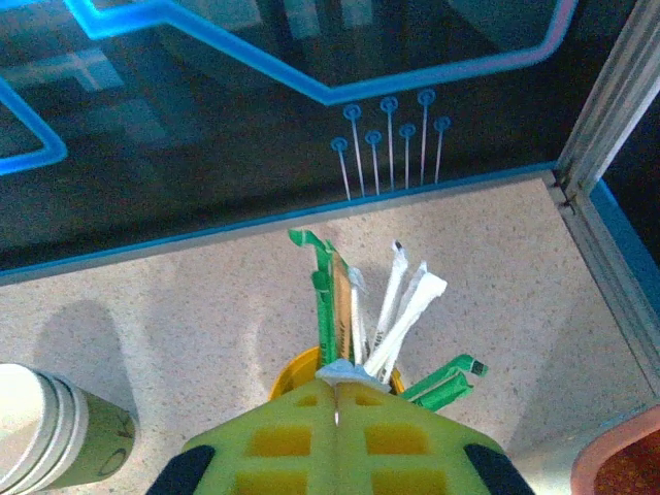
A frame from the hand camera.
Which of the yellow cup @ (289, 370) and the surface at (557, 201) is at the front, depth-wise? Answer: The yellow cup @ (289, 370).
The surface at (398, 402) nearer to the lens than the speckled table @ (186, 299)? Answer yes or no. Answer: Yes.
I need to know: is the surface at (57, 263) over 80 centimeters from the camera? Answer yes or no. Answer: No.
